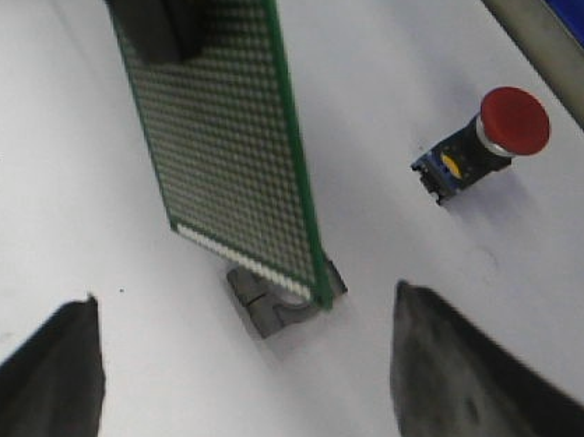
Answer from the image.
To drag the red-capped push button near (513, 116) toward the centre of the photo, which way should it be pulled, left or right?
Left

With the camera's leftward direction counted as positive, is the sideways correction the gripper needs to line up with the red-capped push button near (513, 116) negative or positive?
Negative

